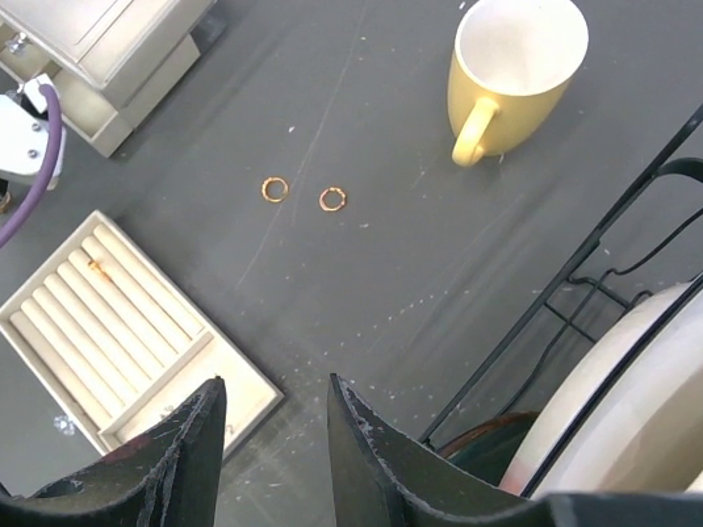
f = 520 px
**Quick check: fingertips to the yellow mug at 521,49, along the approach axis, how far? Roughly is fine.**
31 cm

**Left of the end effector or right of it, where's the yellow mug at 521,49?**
right

